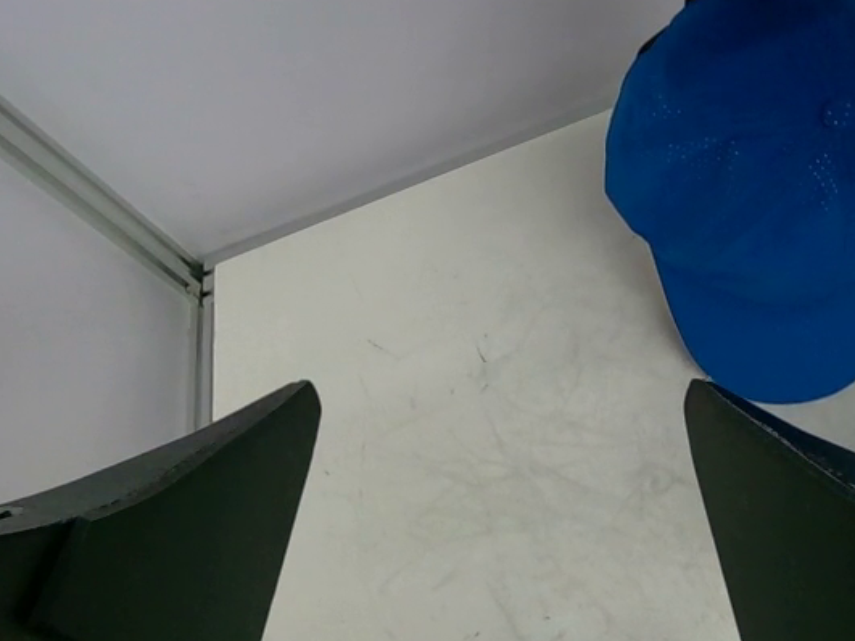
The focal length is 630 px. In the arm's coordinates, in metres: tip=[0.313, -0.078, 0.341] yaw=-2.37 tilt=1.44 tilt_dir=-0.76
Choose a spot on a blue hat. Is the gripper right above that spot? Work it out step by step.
Blue hat: at (768, 140)
Where the gripper would land: (644, 595)
Offset right in the picture ≈ 0.106 m
Offset up in the picture ≈ 0.183 m
Picture right, in the arm's axes = (cos(yaw), sin(yaw)) = (cos(-2.37), sin(-2.37)) = (-0.717, -0.697)
Picture up, in the arm's axes = (-sin(yaw), cos(yaw)) = (0.697, -0.717)
Move = offset right * picture right + offset up * picture up = 0.106 * (-0.717, -0.697) + 0.183 * (0.697, -0.717) = (0.052, -0.205) m
Target = tip + move = (0.313, -0.078) + (0.052, -0.205) = (0.365, -0.283) m
Length of the move = sqrt(0.052^2 + (-0.205)^2) = 0.211 m
Lined up (within 0.02 m)? 0.211 >= 0.02, so no
